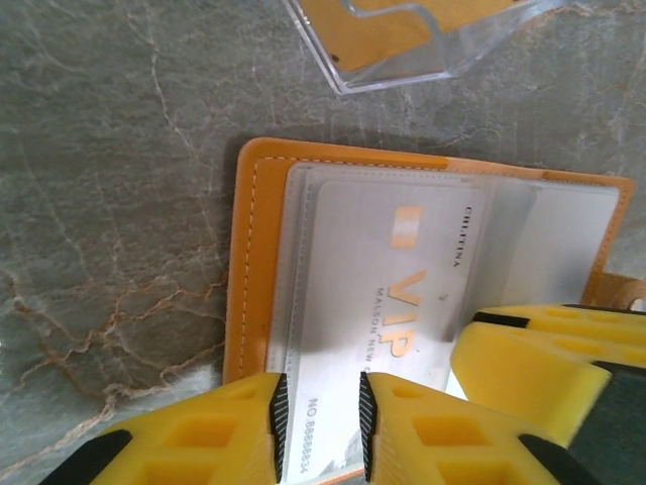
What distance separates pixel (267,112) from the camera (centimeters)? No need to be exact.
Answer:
about 9 centimetres
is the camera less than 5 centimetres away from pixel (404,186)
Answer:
no
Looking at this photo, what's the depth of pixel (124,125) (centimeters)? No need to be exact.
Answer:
about 7 centimetres
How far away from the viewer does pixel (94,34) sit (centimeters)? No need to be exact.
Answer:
about 7 centimetres
